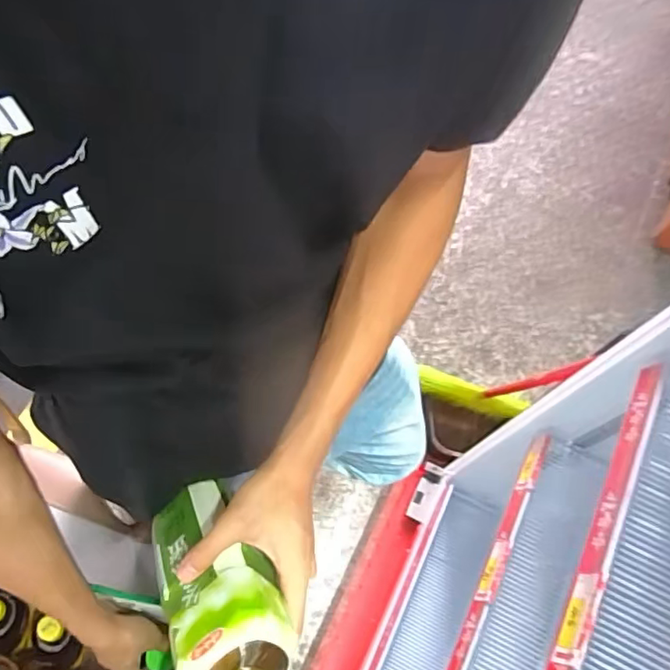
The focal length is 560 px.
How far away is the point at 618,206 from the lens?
219.6cm

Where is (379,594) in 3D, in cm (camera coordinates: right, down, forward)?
(9.0, 57.4, 119.1)

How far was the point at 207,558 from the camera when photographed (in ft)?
1.282

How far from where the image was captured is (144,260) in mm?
270

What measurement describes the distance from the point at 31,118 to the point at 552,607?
904 millimetres

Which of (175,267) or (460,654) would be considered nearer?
(175,267)

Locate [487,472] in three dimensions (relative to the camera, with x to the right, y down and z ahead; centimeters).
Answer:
(30.9, 30.3, 123.2)

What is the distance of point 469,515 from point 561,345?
2.616 ft

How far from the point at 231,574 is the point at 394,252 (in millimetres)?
269

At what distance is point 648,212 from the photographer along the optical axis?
2.181 meters

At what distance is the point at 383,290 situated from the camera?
1.482 feet

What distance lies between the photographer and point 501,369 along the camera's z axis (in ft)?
5.807

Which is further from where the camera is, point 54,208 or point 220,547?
point 220,547

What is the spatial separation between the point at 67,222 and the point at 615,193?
2.308 m

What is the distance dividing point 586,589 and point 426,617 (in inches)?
24.97

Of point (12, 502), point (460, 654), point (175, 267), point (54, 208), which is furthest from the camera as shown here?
point (460, 654)

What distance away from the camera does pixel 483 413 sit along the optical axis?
169.8cm

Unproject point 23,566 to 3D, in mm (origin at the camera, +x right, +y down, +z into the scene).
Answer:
(-251, 187, 392)

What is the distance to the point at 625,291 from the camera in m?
1.981

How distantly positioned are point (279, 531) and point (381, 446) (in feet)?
1.376

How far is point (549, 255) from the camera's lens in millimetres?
2051

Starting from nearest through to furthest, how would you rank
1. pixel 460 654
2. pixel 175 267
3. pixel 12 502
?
pixel 175 267, pixel 12 502, pixel 460 654
